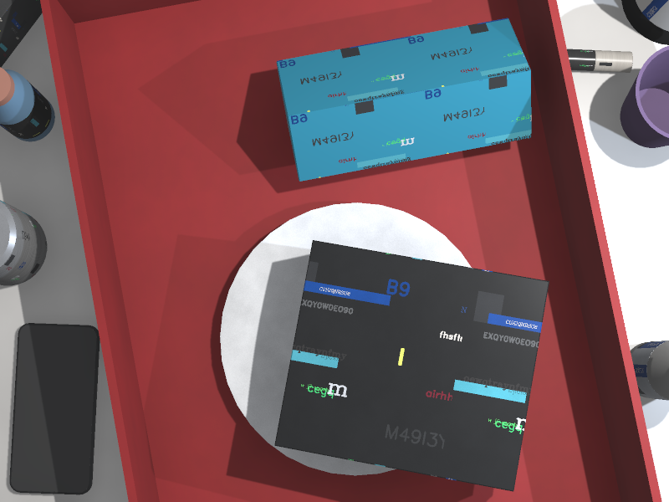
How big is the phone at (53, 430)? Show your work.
True span ≈ 14.3 cm
Endpoints: (50, 493), (59, 324)
Span in pixels = √((59 − 50)² + (493 − 324)²) = 169 px
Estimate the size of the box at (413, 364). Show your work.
True span ≈ 18.8 cm
Endpoints: (293, 342), (531, 386)
Span in pixels = √((531 − 293)² + (386 − 342)²) = 242 px
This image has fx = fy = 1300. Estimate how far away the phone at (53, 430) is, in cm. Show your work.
Depth = focal length × true span / span in pixels = 1300 × 14.3 / 169 = 110.0 cm
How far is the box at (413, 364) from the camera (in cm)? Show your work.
Depth = focal length × true span / span in pixels = 1300 × 18.8 / 242 = 101.0 cm
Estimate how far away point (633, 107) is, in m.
1.05
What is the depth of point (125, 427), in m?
1.00
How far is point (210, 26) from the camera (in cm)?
113.8
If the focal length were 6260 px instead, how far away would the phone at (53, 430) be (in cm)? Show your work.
Depth = focal length × true span / span in pixels = 6260 × 14.3 / 169 = 529.7 cm
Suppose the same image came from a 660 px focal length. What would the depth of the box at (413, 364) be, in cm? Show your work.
Depth = focal length × true span / span in pixels = 660 × 18.8 / 242 = 51.3 cm
